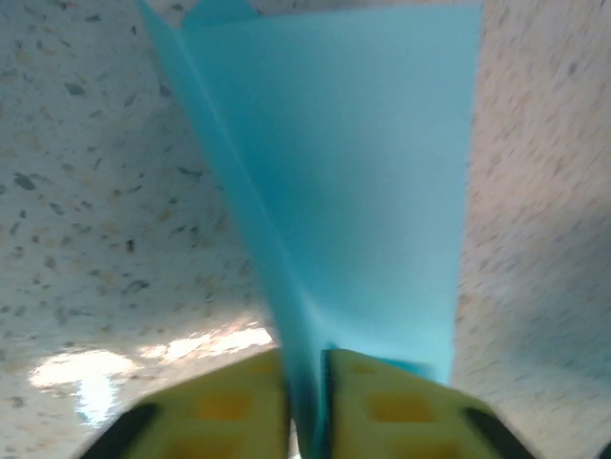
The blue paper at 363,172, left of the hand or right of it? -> right
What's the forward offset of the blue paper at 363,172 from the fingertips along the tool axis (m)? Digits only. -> 0.052
